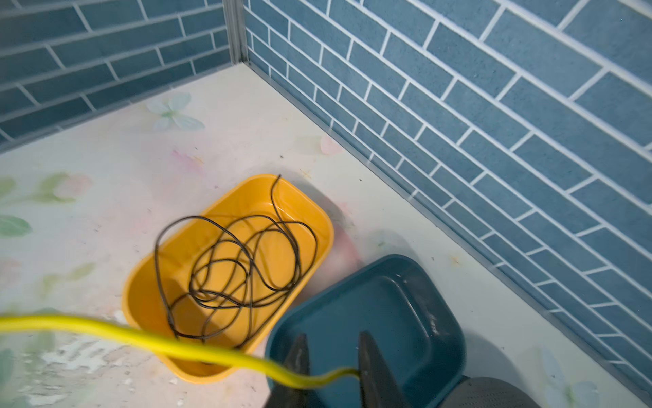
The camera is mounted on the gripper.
Before grasping the blue bin at [440, 318], should you move the gripper right?

yes

